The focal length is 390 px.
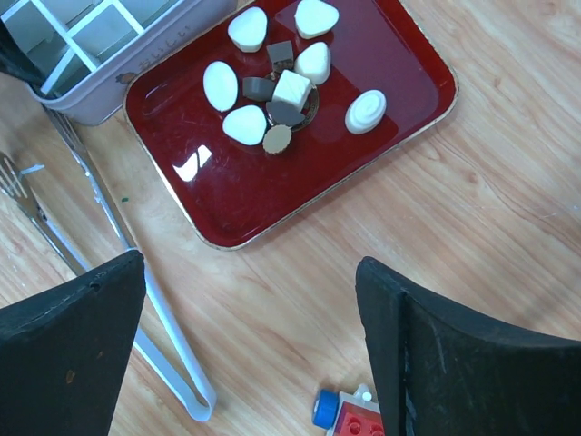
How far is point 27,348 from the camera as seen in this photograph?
7.4 cm

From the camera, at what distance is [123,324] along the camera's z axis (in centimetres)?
12.4

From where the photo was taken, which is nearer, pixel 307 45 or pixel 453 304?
pixel 453 304

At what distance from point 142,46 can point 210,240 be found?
154mm

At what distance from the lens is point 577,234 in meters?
0.325

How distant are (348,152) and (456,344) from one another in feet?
0.873

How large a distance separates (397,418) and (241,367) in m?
0.234

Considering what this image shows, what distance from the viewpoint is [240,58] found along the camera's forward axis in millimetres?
330

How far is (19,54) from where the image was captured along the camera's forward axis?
0.269 meters

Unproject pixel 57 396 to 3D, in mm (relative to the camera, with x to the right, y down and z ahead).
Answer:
(-53, 41, 85)

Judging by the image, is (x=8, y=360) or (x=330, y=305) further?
(x=330, y=305)

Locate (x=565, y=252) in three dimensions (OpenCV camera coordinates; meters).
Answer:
(0.219, 0.027, 0.324)

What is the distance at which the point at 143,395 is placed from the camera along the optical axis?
12.45 inches

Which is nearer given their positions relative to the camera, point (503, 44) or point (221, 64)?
point (221, 64)

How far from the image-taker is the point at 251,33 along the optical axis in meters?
0.315

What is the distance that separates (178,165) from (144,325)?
0.138m

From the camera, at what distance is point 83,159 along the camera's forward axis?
1.067 feet

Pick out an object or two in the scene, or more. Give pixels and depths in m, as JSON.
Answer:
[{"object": "red tray", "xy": [265, 182], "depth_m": 0.325}]
